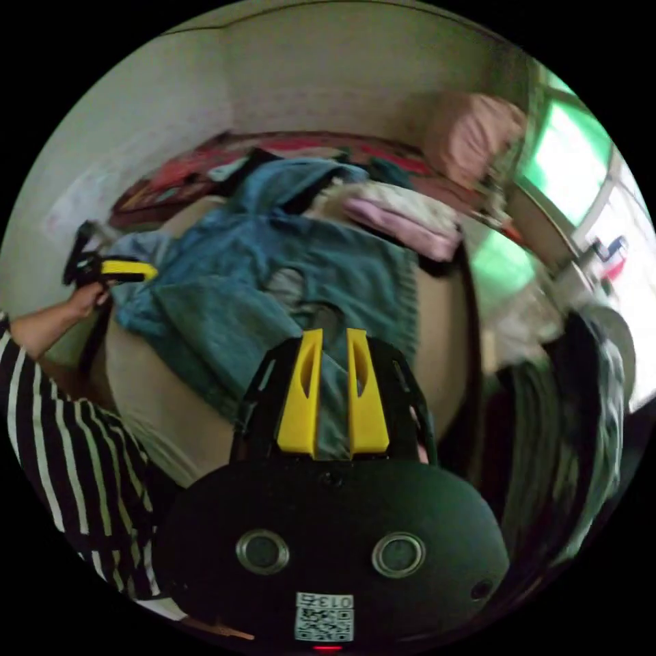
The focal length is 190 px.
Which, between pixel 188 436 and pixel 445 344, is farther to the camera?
pixel 445 344

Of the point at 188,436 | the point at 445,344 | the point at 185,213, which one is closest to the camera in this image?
the point at 188,436

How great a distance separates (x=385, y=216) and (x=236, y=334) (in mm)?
459

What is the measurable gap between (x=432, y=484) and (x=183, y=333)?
1.306ft

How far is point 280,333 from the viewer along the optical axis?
1.023 ft

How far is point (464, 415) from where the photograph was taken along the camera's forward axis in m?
0.297

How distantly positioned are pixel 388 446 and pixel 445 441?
341 mm

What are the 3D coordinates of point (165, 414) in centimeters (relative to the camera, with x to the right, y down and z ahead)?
(-31.4, 15.4, 26.9)

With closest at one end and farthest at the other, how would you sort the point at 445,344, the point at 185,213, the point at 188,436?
the point at 188,436
the point at 445,344
the point at 185,213

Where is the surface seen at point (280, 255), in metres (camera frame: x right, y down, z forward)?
(-0.114, -0.180, 0.416)

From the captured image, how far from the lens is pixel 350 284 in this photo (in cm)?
38.4

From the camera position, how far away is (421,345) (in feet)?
1.173

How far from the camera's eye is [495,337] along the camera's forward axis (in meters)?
0.317

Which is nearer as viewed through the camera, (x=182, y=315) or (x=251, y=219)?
(x=182, y=315)

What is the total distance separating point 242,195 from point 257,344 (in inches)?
17.71

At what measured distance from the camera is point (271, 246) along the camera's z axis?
1.403 feet

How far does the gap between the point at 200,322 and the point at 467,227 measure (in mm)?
775

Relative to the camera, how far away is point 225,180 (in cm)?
46.2

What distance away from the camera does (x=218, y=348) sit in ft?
0.939

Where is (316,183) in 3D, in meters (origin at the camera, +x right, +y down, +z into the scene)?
(-0.040, -0.433, 0.456)

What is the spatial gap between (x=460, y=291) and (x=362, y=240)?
0.280 metres

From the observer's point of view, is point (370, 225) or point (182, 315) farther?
point (370, 225)

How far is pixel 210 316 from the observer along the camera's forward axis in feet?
1.018
